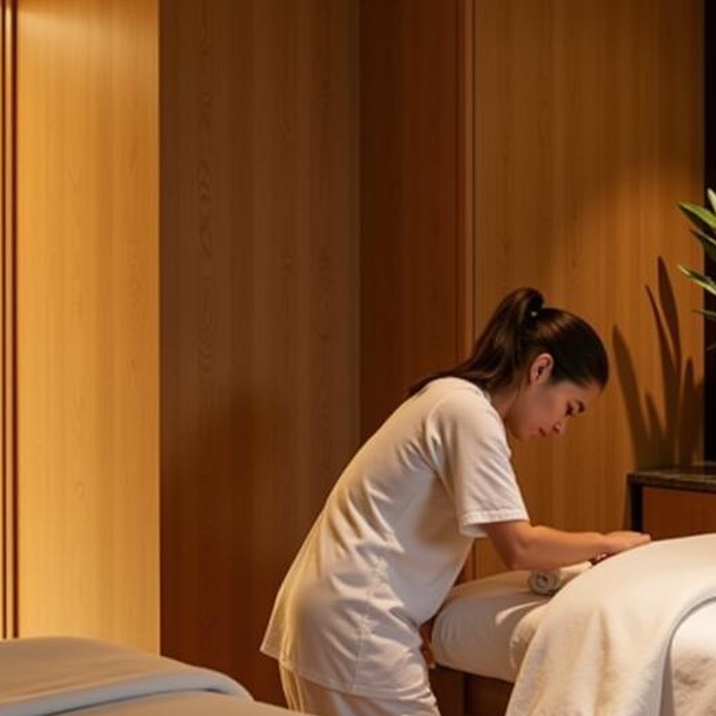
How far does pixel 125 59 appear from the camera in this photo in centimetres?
428

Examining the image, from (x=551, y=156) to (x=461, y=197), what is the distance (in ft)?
1.21

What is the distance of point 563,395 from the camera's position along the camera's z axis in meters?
3.23

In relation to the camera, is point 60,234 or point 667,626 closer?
point 667,626

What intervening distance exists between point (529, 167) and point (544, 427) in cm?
142

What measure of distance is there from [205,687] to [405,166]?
7.76 feet

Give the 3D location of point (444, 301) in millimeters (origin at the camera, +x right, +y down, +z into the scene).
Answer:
(213, -138, 4395)

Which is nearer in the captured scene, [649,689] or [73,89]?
[649,689]

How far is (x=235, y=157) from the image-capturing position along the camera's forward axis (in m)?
4.34

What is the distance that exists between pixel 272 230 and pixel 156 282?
0.38m

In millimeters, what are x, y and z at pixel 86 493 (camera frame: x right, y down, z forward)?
(-664, 334, 4396)

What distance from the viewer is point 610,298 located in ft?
15.7

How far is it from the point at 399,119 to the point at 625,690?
7.16 ft

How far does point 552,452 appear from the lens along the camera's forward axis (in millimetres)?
4624

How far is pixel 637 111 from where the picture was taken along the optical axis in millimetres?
4864

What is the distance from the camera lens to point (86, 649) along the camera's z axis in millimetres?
2433

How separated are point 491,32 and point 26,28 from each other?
46.2 inches

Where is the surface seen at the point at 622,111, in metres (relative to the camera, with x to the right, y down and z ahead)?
(0.71, -0.66, 4.81)

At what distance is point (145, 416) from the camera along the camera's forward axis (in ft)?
13.8

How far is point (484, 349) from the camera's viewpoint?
3.26 m
